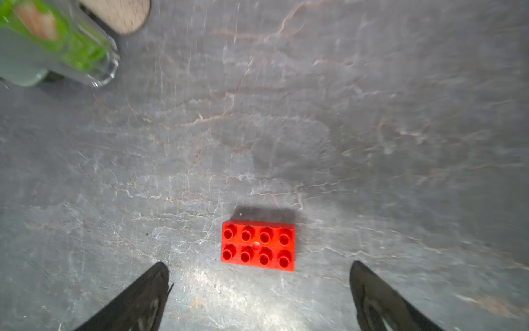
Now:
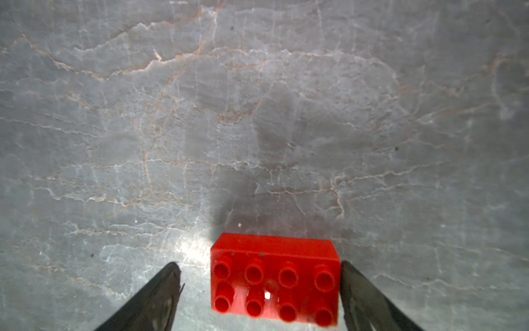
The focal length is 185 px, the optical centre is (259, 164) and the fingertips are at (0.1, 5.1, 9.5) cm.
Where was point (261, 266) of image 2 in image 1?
[249, 231]
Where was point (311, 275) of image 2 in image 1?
[277, 236]
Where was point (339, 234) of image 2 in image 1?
[300, 220]
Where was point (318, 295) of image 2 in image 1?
[281, 248]
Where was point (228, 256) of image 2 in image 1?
[232, 226]
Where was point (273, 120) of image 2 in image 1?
[262, 152]
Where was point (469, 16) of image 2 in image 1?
[363, 101]
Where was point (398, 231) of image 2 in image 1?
[334, 219]
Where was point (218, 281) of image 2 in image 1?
[226, 241]
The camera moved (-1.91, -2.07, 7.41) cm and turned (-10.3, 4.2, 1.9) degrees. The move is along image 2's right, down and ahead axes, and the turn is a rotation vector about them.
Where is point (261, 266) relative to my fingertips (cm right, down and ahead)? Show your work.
Same point in image 1: (249, 231)
Lens distortion: small
Corrected for the turn = (249, 231) rotated by (10.3, -4.2, -1.9) degrees = (238, 196)
Disparity in y = 196 - 266 = -70 px
Pixels from centre = 196 - 164 = 32 px
Depth = (focal length * move down - pixels from centre * move ahead) / disparity = (185 * (-2.07) - 32 * 7.41) / (-70) = (-382.95 - 237.12) / (-70) = -620.07 / (-70) = 8.9 cm
Right of the camera ≈ 0.1 cm
Down from the camera ≈ 4.6 cm
From the fingertips = (right, down, depth) - fingertips = (0.1, 4.6, 8.9) - (0.1, 5.1, 9.5) = (0.0, -0.5, -0.6) cm
Is that point where the fingertips would close? yes
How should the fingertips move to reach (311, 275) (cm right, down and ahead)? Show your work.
Same point in image 1: (277, 236)
Lens distortion: small
Corrected for the turn = (277, 236) rotated by (10.3, -4.2, -1.9) degrees = (264, 199)
Disparity in y = 199 - 275 = -76 px
Pixels from centre = 199 - 164 = 35 px
Depth = (focal length * move down - pixels from centre * move ahead) / disparity = (185 * (-2.07) - 35 * 7.41) / (-76) = (-382.95 - 259.35) / (-76) = -642.3 / (-76) = 8.5 cm
Right of the camera ≈ 2.4 cm
Down from the camera ≈ 4.7 cm
From the fingertips = (right, down, depth) - fingertips = (2.4, 4.7, 8.5) - (0.1, 5.1, 9.5) = (2.3, -0.4, -1.0) cm
Is that point where the fingertips would close? maybe
